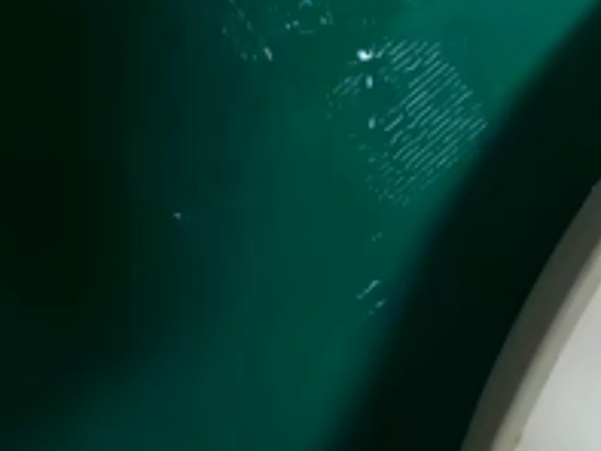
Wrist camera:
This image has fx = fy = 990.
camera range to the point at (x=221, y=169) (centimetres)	8.2
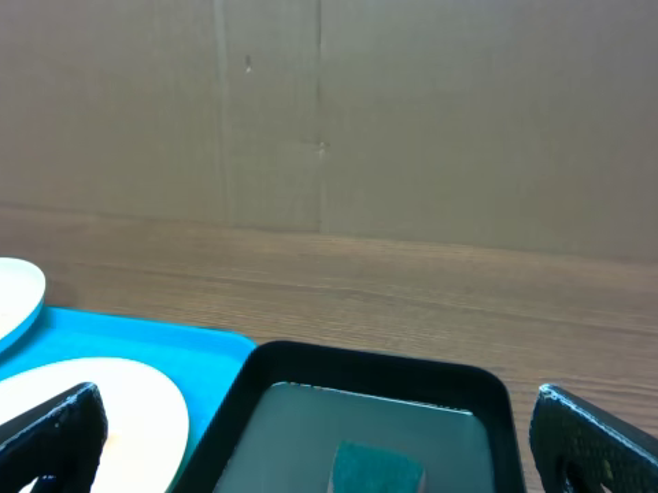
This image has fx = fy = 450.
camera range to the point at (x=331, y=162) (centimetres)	61.4
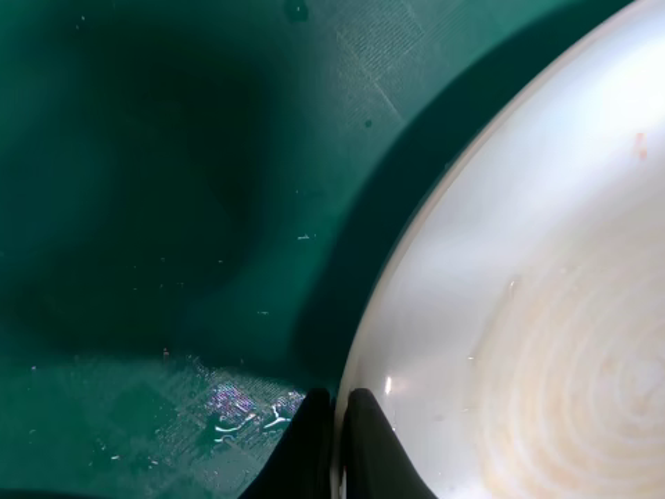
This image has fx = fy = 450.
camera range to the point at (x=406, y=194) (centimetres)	9.1
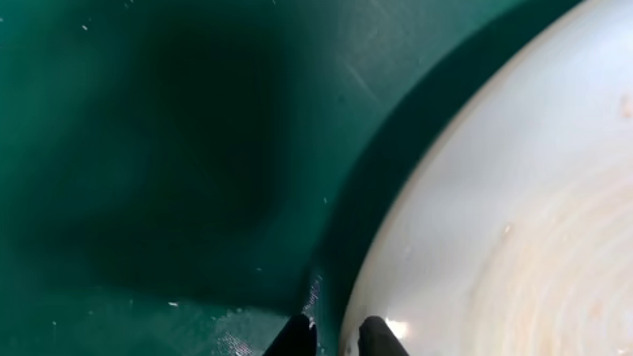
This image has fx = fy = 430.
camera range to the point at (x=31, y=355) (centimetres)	10.0
